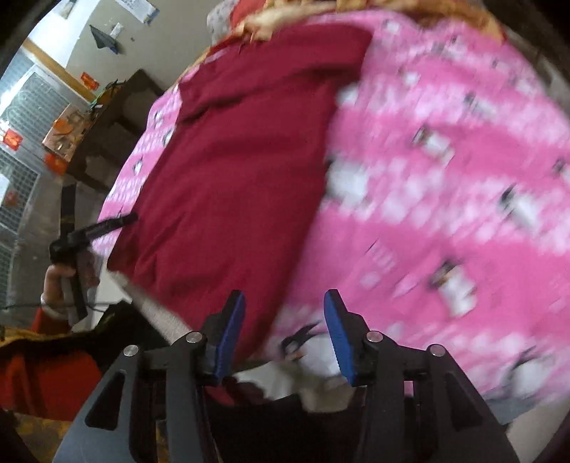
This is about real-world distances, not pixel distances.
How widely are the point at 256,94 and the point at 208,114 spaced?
103 mm

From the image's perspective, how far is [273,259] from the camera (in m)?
0.161

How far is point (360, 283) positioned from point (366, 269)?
11mm

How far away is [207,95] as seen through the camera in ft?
1.059

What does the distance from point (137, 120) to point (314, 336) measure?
2.697 m

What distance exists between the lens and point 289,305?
163mm

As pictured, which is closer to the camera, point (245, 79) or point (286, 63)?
point (286, 63)

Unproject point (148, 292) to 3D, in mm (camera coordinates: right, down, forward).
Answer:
(-159, 61, 213)

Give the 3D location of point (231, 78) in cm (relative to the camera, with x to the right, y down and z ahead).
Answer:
(-9.7, -28.5, 30.4)

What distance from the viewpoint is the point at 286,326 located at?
0.159 m

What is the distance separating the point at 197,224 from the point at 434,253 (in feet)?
0.733

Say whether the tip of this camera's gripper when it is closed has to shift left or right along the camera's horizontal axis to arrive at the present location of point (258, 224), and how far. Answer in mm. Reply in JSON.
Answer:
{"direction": "left", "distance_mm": 24}

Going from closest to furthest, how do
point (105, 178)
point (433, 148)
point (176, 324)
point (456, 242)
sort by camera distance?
point (456, 242)
point (433, 148)
point (176, 324)
point (105, 178)

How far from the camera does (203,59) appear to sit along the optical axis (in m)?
0.421

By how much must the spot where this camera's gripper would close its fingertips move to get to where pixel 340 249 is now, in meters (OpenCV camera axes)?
(0.040, -0.029, 0.031)

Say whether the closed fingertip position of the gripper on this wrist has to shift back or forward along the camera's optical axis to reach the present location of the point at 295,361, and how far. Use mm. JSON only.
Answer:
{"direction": "forward", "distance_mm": 20}

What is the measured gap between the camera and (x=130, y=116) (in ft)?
5.511

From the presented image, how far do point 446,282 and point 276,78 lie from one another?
32.2 cm

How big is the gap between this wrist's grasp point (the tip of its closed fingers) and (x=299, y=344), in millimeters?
49

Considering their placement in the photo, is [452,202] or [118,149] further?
[118,149]

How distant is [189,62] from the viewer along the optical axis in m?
1.157

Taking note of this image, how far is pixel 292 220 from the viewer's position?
0.549 feet

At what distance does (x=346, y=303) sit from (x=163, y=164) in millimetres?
379

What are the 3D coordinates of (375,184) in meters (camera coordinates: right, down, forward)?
(0.075, -0.046, 0.169)

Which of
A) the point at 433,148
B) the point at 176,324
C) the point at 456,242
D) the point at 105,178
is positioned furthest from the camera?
the point at 105,178

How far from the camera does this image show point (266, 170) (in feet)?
0.642

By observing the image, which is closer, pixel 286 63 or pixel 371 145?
pixel 371 145
